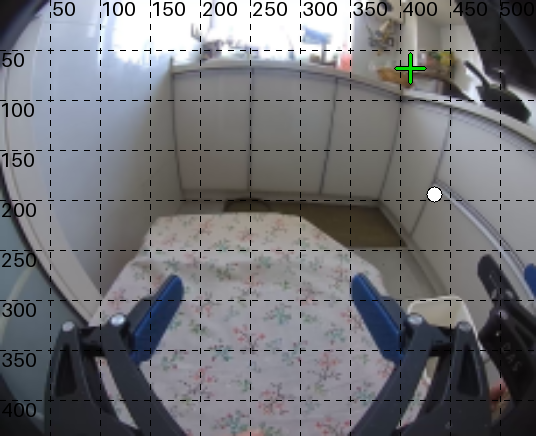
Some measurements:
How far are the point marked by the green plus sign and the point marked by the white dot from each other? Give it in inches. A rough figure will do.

roughly 40 inches

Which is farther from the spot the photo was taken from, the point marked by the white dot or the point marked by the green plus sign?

the point marked by the green plus sign

